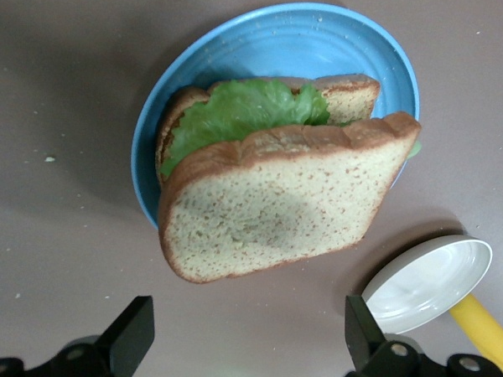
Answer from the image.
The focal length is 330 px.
Which is closer to the gripper's fingertips, the bread slice located at (293, 193) or the plate located at (291, 39)? The bread slice
